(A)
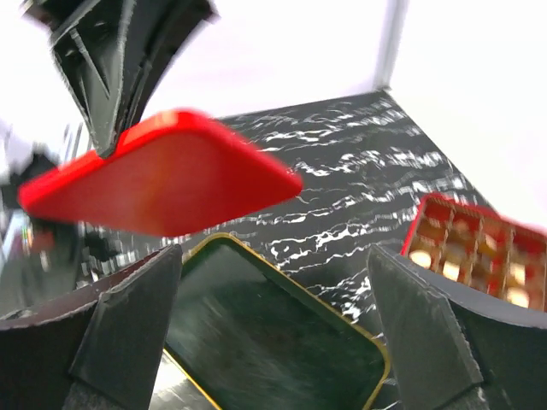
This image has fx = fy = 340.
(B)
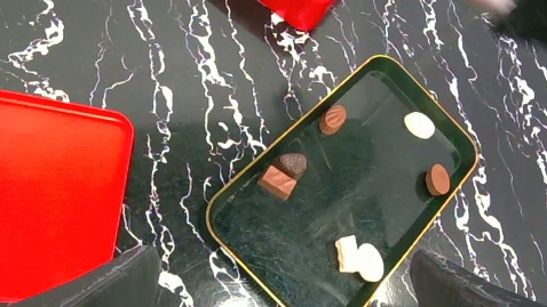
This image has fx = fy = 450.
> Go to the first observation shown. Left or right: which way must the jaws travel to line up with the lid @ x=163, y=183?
It's left for the lid @ x=163, y=183.
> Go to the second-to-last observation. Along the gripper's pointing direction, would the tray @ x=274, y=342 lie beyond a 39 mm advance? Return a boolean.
true
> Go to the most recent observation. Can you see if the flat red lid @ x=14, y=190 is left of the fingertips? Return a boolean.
true
